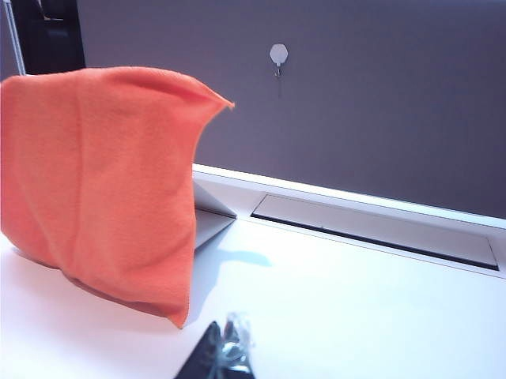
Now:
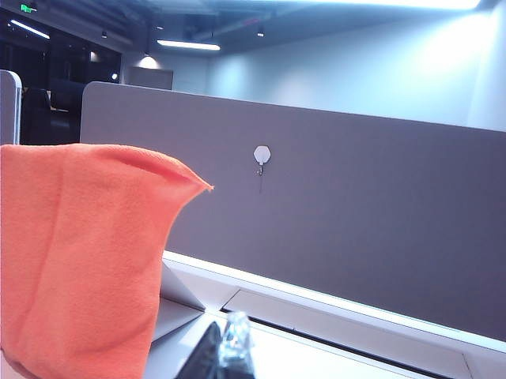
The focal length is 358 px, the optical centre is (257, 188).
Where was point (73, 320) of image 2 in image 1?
[120, 242]
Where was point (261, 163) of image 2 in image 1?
[278, 63]
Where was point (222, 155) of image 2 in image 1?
[235, 59]
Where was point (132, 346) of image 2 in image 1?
[177, 259]
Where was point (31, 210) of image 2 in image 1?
[55, 142]
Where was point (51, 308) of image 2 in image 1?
[97, 232]
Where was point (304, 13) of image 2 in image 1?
out of view
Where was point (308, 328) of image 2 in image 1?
[335, 225]
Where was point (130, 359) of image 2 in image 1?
[177, 270]
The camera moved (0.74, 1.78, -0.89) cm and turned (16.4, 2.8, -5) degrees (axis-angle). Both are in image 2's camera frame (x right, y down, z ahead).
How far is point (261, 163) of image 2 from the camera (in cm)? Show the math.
In image 1: (278, 63)
Lens distortion: small
Corrected for the turn = (278, 63) rotated by (-16.4, -2.8, 5) degrees = (266, 172)
Shift in y = 172 - 163 = 9 px, too small to triangulate
Depth by eye: about 65.3 cm
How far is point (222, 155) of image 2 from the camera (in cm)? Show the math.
In image 1: (235, 59)
Lens distortion: small
Corrected for the turn = (235, 59) rotated by (-16.4, -2.8, 5) degrees = (225, 164)
Shift in y = 164 - 155 = 9 px, too small to triangulate
Depth by eye: about 67.6 cm
